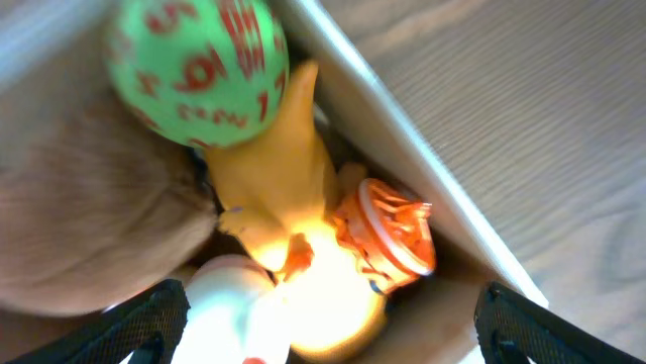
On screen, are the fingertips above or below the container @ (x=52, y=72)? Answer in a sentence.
In the picture, the fingertips are below the container @ (x=52, y=72).
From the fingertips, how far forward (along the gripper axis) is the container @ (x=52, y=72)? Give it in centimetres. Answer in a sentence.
The axial distance from the jaws to the container @ (x=52, y=72) is 5.1 cm.
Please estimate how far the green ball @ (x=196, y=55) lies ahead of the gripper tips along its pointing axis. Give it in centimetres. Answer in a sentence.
The gripper's remaining advance to be level with the green ball @ (x=196, y=55) is 4.1 cm.
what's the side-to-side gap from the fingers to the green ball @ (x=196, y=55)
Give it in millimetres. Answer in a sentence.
The horizontal offset in the image from the tool tip to the green ball @ (x=196, y=55) is 41 mm left.
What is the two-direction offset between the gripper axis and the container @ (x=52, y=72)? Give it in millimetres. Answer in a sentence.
The in-plane displacement from the gripper axis to the container @ (x=52, y=72) amounts to 97 mm left and 56 mm up.
